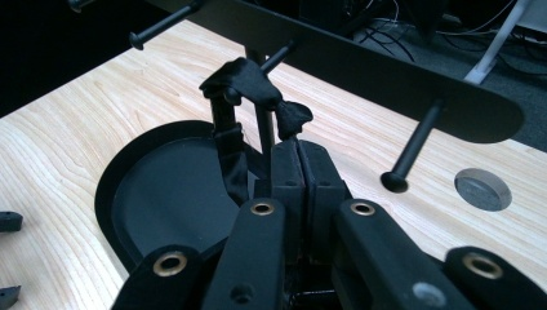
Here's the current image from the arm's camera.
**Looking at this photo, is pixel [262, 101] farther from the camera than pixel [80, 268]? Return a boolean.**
False

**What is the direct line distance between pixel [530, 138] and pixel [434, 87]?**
137.1 cm

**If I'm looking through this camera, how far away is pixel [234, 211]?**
27.9 cm

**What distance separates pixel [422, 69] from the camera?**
9.6 cm

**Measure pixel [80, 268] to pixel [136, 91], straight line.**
25.6 cm

